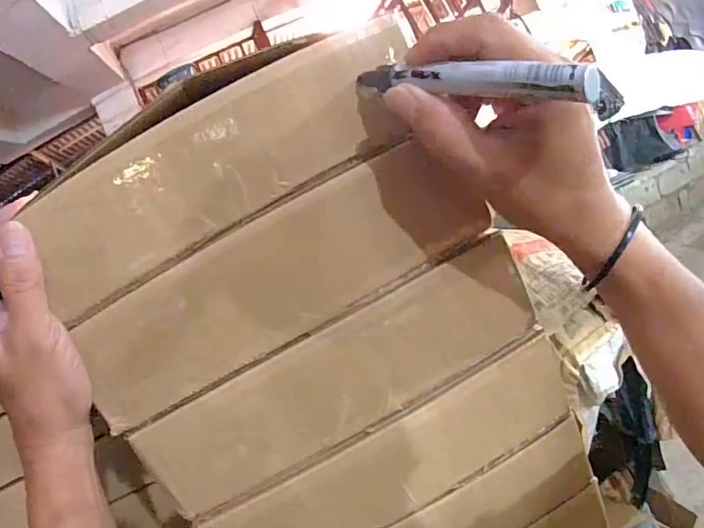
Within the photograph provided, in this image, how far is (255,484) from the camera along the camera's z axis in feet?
0.949

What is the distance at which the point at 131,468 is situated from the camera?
274 mm

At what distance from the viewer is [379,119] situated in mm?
275

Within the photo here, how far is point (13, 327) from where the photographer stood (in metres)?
0.231

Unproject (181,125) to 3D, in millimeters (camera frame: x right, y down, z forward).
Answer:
(-85, -70, 257)

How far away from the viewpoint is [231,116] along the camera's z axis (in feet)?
0.857

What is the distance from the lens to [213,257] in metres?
0.270

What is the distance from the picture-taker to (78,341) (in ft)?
0.866

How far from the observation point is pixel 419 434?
30.4 centimetres

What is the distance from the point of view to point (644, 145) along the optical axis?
13.951 ft

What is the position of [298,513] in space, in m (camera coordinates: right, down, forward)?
(-0.032, 0.146, 0.296)
